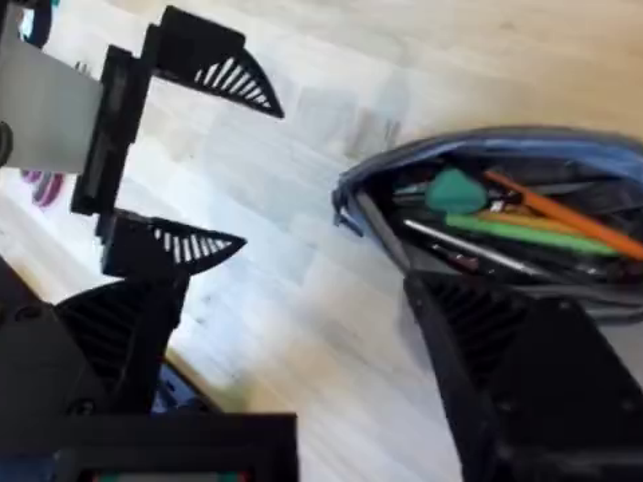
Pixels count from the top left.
Q1. The spot at (277, 304) or the spot at (494, 159): which one is nearer the camera?
A1. The spot at (494, 159)

Q2. Are the camera and the spot at (540, 269) separated by more than 60 centimetres? Yes or no?
A2. No

Q3. Is the spot at (71, 158) or the spot at (442, 48) the nearer one?
A3. The spot at (71, 158)

Q4. Check: the spot at (402, 451) nearer than 52 centimetres to camera? Yes or no?
A4. Yes

Q5. Judging from the image, how far is the spot at (277, 304) from the spot at (402, 451)?
A5. 17.0 centimetres

